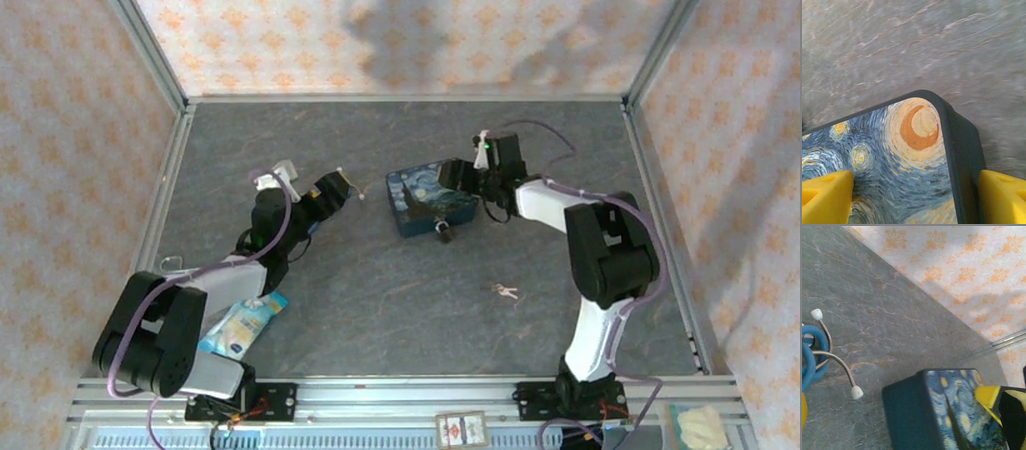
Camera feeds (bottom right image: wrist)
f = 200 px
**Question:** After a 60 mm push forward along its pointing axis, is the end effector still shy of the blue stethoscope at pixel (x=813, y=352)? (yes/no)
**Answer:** Yes.

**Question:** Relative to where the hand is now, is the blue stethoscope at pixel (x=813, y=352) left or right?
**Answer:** Left.

